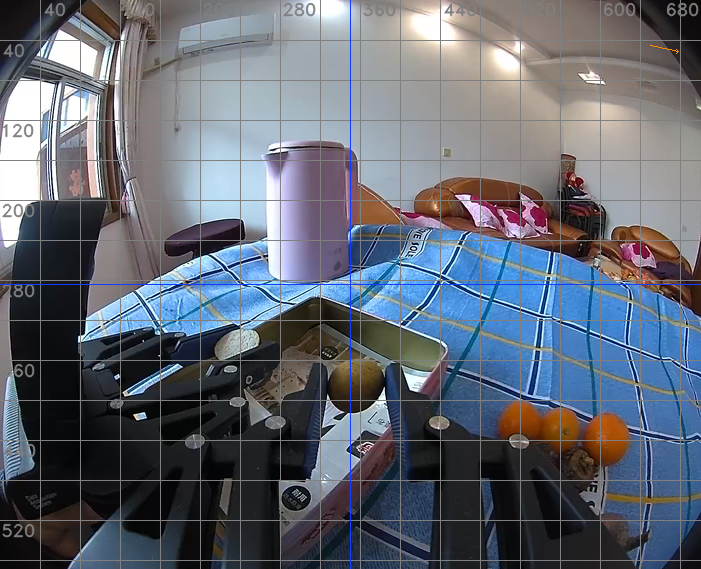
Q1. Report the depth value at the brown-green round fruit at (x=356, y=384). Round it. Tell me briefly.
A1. 0.1m, roughly.

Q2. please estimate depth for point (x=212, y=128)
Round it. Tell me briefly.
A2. 1.6m or so.

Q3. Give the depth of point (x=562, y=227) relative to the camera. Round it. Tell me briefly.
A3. About 2.4m from the camera.

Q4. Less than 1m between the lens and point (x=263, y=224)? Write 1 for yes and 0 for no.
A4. 0

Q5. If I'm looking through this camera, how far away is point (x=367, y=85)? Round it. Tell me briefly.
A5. Looks like 1.8m.

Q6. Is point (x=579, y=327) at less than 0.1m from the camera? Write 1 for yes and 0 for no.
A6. 0

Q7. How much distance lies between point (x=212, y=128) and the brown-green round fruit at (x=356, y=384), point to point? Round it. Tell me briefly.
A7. Just about 2.3m.

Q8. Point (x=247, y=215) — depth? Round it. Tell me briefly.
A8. Maybe 2.0m.

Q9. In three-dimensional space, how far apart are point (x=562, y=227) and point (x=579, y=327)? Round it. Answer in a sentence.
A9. They're about 3.2m apart.

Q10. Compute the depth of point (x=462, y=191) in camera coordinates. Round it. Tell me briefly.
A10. Close to 2.2m.

